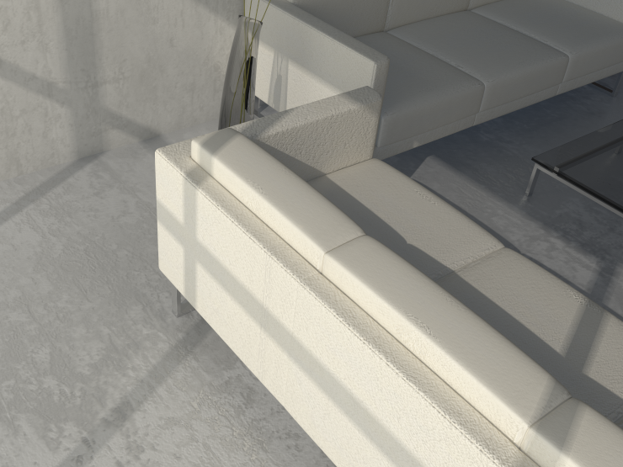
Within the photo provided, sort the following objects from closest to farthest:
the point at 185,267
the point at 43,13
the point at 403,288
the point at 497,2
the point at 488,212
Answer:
the point at 403,288 → the point at 185,267 → the point at 43,13 → the point at 488,212 → the point at 497,2

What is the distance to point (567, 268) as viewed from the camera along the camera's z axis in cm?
277

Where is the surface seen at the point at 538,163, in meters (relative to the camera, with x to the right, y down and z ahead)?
(0.89, -0.27, 2.99)

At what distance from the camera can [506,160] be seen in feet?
11.0

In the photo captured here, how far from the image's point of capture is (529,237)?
2896 mm

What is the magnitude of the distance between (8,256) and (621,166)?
2334mm

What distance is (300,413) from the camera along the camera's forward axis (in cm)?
185

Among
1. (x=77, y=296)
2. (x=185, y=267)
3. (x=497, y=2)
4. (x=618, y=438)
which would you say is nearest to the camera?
(x=618, y=438)

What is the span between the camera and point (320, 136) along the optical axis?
232 cm

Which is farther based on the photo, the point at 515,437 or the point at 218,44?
the point at 218,44

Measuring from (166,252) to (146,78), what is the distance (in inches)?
43.6

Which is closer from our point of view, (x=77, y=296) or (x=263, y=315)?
(x=263, y=315)

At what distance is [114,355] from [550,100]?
265cm

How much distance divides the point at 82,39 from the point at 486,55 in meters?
1.70

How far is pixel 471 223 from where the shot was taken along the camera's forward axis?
7.47ft

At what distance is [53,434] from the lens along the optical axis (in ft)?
6.44

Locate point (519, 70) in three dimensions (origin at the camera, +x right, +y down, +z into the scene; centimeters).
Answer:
(87, -69, 322)

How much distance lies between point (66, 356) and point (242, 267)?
71cm

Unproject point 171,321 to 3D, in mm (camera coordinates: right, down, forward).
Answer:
(-445, 280, 2344)

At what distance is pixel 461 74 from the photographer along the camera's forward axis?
123 inches

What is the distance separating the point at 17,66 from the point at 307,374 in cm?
167

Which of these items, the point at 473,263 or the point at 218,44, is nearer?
the point at 473,263

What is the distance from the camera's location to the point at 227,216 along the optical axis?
6.02 ft
